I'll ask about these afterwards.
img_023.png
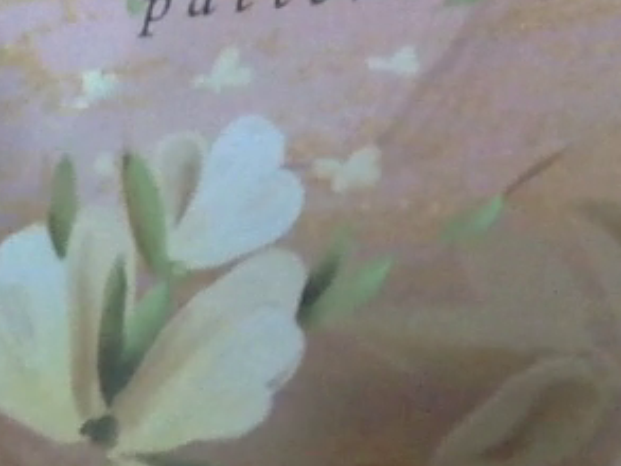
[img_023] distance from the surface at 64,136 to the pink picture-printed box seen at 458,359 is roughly three centimetres
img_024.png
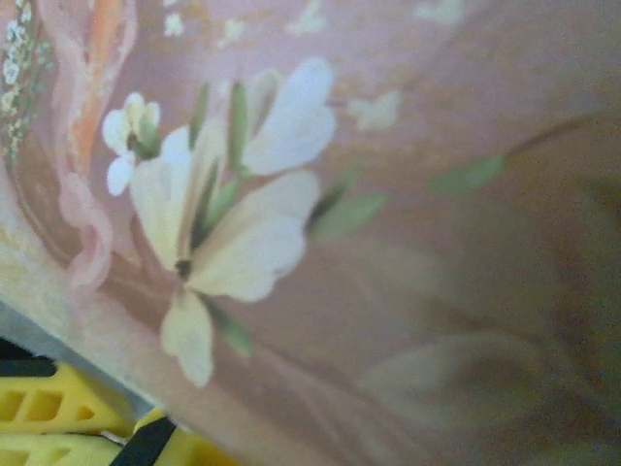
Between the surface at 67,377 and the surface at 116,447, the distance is three centimetres.
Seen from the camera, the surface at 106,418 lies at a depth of twelve centimetres.
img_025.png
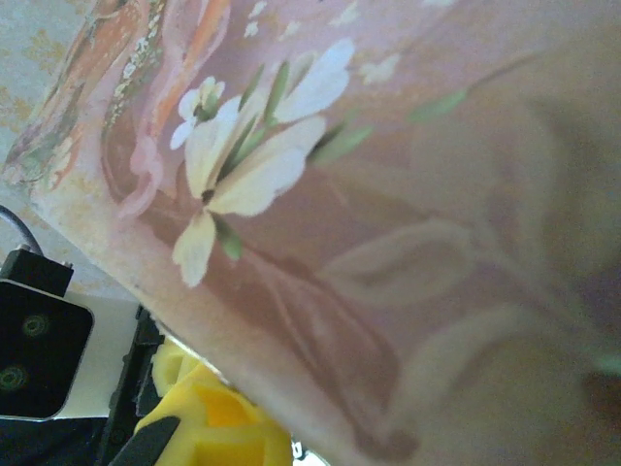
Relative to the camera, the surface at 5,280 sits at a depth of thirteen centimetres.
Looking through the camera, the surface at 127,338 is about sixteen centimetres away.
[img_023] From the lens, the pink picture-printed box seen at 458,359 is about five centimetres away.
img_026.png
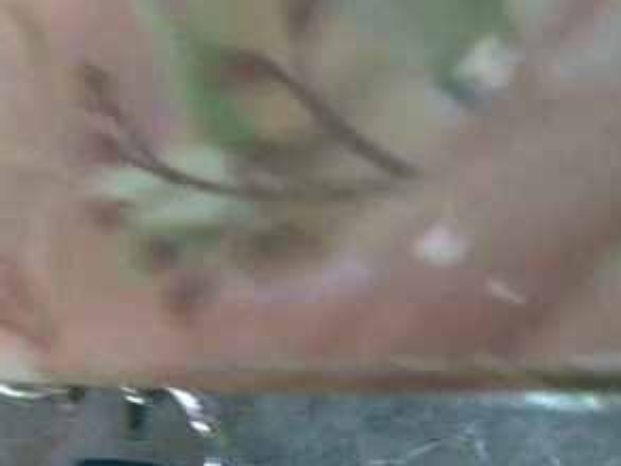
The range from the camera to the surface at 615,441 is twelve centimetres.
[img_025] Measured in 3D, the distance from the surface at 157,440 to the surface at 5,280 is eleven centimetres.
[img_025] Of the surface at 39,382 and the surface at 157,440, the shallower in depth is the surface at 157,440.
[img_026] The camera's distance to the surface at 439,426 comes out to fourteen centimetres.
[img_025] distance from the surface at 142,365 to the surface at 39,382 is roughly three centimetres
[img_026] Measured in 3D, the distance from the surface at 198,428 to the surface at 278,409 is two centimetres.
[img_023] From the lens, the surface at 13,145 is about six centimetres away.
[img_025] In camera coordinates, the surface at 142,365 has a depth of fifteen centimetres.
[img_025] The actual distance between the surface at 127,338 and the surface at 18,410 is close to four centimetres.
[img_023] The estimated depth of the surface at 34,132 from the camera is six centimetres.
